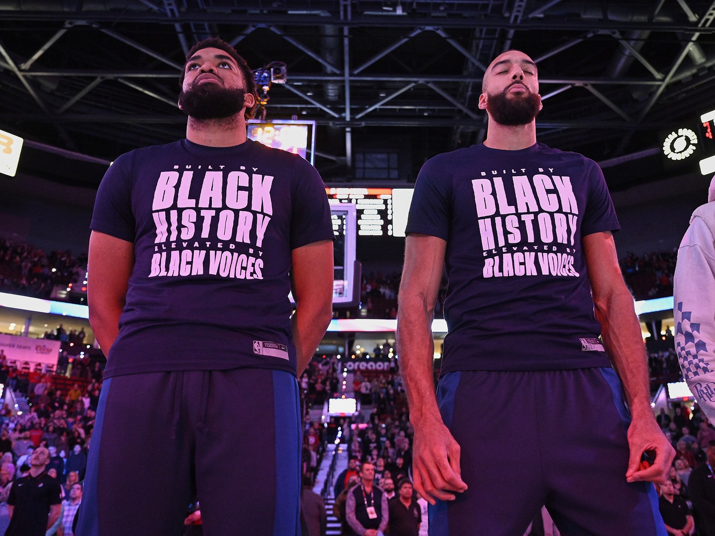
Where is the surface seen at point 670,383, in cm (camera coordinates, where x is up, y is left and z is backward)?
(-317, -859, -1724)

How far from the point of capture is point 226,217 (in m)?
2.05

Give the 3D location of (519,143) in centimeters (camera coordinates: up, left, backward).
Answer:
(47, -61, -238)

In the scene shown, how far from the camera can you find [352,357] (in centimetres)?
2444

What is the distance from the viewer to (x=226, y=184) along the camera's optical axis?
6.98 ft

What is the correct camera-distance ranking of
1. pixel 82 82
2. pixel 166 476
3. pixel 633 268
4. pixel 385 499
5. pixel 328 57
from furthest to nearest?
pixel 633 268
pixel 82 82
pixel 328 57
pixel 385 499
pixel 166 476

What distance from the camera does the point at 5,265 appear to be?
2381 centimetres

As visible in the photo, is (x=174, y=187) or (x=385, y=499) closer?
(x=174, y=187)

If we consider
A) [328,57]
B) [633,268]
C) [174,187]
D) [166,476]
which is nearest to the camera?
[166,476]

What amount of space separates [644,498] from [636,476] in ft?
0.27

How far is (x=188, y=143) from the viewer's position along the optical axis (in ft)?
7.55

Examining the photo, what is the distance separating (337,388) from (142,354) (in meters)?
20.3

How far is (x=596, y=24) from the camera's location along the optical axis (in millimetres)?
14049

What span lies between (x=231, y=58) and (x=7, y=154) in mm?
18514

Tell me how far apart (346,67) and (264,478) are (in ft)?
51.5

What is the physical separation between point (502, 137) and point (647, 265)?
2458cm

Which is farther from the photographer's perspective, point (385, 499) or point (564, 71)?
point (564, 71)

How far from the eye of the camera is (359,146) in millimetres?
25519

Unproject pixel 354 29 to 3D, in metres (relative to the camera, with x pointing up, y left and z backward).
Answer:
(6.59, 0.09, -17.25)

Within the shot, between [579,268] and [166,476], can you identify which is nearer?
[166,476]

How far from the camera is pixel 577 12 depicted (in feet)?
48.7

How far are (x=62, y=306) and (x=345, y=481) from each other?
17597mm

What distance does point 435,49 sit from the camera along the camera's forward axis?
20207 millimetres
